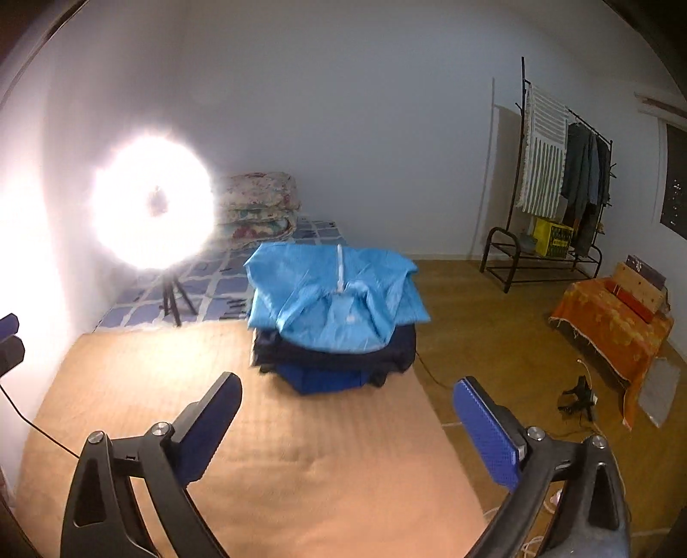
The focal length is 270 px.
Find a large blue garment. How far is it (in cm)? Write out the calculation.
Pixel: (335, 299)
Edges: (255, 294), (422, 304)
Size in the image = sqrt((422 - 255)^2 + (304 - 294)^2) = 167 px
True size ≈ 30.4 cm
Depth = focal length * true size / size in the image = 270 * 30.4 / 167 = 49.1 cm
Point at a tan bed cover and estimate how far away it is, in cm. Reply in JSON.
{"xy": [356, 473], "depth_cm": 34.8}
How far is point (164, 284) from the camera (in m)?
0.62
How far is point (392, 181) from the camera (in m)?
1.62
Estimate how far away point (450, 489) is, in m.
0.31
